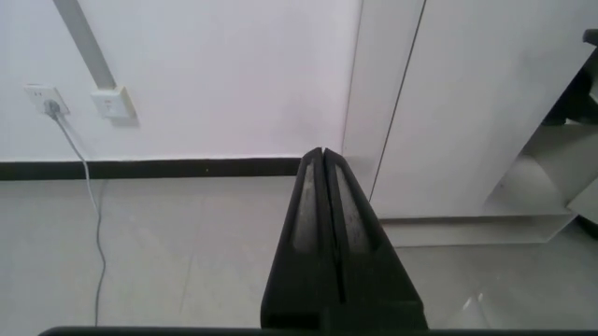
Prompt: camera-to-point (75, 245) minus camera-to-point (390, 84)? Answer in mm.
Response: 257

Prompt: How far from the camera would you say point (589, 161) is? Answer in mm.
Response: 552

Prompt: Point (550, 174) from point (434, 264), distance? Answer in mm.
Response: 308

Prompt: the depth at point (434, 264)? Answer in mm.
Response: 656

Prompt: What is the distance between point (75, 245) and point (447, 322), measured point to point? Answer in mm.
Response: 776

